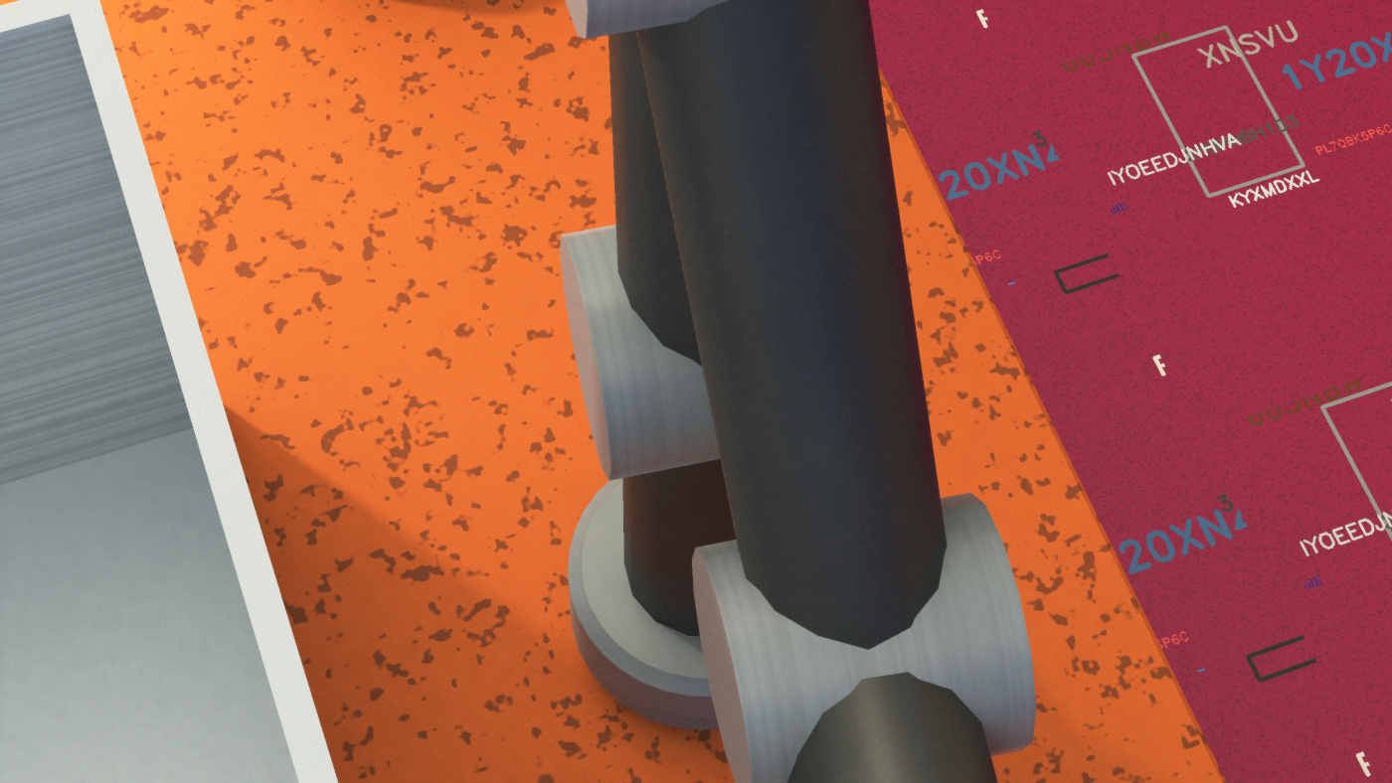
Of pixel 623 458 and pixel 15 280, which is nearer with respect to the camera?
pixel 623 458

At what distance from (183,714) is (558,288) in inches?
7.11

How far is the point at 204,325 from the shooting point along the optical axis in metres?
0.858

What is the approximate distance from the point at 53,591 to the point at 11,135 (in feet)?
0.599

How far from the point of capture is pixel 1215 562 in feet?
4.953

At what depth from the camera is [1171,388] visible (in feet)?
5.119

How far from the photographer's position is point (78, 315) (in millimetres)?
761

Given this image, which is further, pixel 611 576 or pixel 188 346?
pixel 611 576

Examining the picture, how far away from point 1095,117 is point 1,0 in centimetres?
87.2

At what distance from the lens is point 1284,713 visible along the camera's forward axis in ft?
4.820

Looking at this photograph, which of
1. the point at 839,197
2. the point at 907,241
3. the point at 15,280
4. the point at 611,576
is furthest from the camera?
the point at 907,241

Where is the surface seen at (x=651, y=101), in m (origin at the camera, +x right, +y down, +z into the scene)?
(-0.009, -0.057, 0.538)

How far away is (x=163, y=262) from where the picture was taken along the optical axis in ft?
2.017

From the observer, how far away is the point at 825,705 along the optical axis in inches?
23.47

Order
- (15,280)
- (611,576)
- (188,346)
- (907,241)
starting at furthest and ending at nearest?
1. (907,241)
2. (611,576)
3. (15,280)
4. (188,346)

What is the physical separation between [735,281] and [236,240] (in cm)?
36.1

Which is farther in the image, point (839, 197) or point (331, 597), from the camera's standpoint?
point (331, 597)

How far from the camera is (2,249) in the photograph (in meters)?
0.721

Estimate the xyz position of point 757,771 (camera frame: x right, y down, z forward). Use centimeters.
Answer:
(1.4, 8.4, 60.0)

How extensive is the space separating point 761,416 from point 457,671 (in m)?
0.265

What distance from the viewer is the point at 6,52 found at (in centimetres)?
65.0

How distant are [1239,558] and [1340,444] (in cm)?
9.6

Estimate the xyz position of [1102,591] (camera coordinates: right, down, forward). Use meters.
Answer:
(0.123, 0.060, 0.821)
